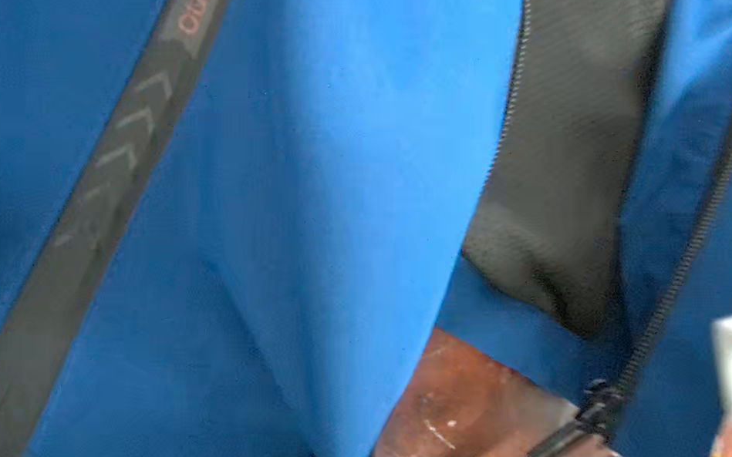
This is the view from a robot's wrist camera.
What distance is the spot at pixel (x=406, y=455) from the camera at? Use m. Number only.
0.19
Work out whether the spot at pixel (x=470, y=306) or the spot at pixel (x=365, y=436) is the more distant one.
spot at pixel (x=470, y=306)
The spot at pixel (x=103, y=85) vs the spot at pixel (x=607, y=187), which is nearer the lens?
spot at pixel (x=103, y=85)
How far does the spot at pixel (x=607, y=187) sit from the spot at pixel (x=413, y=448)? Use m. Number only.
0.12
